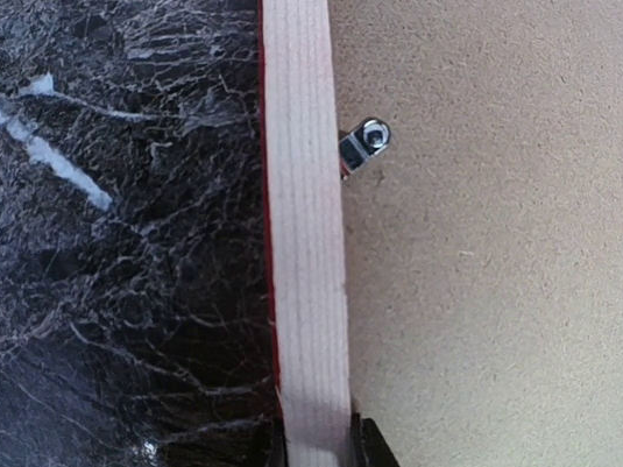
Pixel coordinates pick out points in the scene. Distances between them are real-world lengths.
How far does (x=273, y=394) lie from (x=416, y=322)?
0.043m

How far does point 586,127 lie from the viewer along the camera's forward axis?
0.110 m

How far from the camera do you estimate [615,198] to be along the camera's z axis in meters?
0.112

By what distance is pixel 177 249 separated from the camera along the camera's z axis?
98 mm

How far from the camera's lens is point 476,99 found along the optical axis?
0.104 meters

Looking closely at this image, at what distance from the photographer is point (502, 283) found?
0.348ft

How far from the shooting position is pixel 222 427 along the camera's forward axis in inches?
3.95

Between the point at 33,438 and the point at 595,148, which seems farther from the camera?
the point at 595,148

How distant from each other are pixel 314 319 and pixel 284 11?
0.237 feet

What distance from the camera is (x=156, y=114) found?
0.096 metres

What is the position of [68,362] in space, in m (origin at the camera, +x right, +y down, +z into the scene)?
(-0.067, 0.036, 0.092)

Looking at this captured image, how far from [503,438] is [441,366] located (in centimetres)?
4.0

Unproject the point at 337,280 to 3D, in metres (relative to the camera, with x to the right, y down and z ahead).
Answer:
(0.006, 0.010, 0.088)

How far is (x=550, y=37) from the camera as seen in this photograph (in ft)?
0.355

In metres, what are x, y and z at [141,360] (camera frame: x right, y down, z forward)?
(-0.045, 0.034, 0.096)

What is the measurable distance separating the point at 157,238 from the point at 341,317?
0.163 ft

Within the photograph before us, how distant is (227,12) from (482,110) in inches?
3.06

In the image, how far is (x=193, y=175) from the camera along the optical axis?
0.322ft

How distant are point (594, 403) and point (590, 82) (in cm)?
11.7
